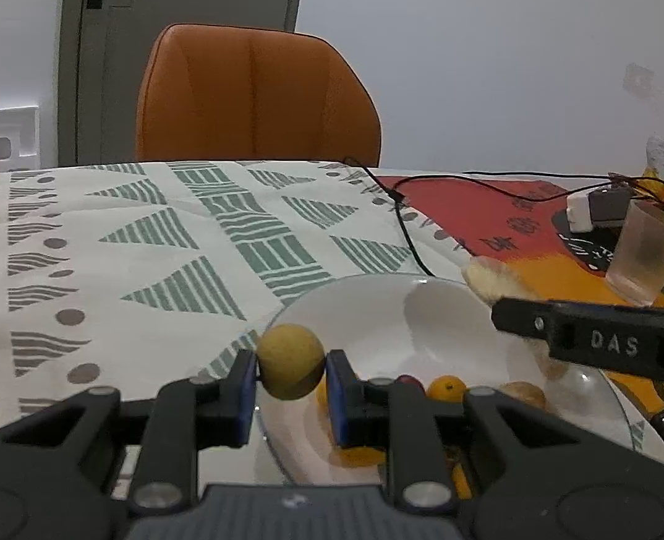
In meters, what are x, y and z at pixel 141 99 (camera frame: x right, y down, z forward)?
(-0.273, -0.247, 0.594)

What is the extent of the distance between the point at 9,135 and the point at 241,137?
106.9cm

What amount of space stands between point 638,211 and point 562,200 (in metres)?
0.319

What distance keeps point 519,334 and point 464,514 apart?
158 millimetres

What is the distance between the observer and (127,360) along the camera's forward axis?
228 mm

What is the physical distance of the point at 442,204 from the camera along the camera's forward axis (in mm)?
555

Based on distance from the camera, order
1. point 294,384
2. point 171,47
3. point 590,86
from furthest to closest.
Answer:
1. point 590,86
2. point 171,47
3. point 294,384

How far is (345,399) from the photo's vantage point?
11.0 centimetres

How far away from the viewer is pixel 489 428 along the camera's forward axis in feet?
0.267

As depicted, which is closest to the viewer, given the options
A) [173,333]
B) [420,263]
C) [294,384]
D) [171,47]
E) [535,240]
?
[294,384]

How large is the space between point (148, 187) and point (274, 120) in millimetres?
438

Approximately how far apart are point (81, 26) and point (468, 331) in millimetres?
1554

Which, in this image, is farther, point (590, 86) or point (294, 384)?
point (590, 86)

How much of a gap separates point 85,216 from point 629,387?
1.527ft

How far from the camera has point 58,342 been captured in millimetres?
222

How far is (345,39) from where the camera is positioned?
1.367 m

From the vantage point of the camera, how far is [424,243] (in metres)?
0.422

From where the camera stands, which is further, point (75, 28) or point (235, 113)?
point (75, 28)

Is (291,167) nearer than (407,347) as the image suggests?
No

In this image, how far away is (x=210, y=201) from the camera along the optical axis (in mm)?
406

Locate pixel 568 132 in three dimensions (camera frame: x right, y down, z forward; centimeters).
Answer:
(47.6, -26.5, 80.0)

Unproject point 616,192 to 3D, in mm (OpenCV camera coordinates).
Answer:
(406, -105, 555)

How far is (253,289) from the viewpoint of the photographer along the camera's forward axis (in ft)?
1.022
